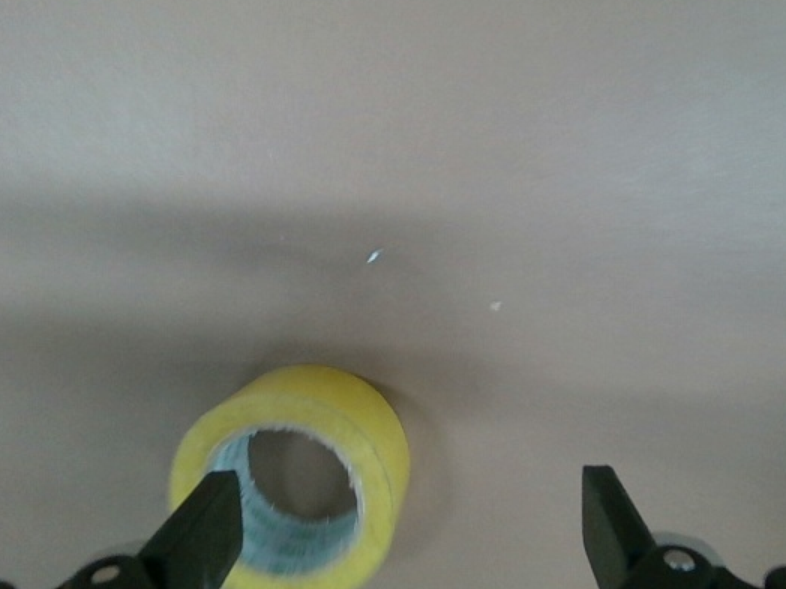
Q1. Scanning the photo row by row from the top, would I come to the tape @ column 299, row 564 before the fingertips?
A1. Nope.

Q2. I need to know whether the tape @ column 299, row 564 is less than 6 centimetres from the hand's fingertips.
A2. Nope.

